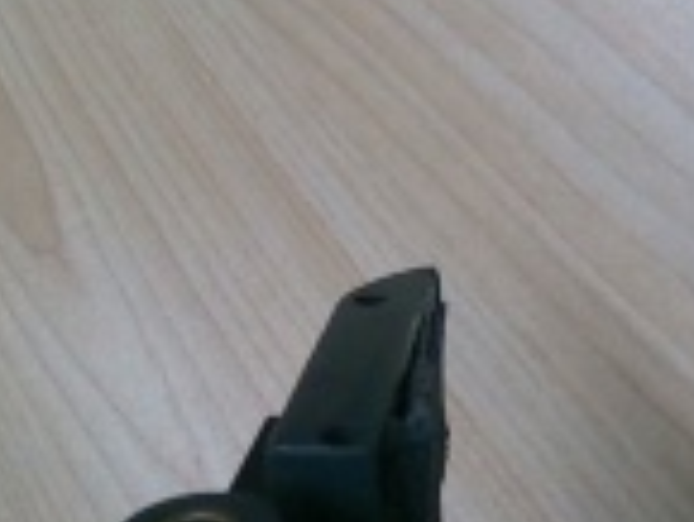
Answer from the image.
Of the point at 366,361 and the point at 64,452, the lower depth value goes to the point at 366,361.
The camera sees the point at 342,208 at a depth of 0.167 m.
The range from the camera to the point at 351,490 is 0.073 m.
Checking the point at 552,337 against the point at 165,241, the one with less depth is the point at 552,337.
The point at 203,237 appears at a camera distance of 0.175 m.
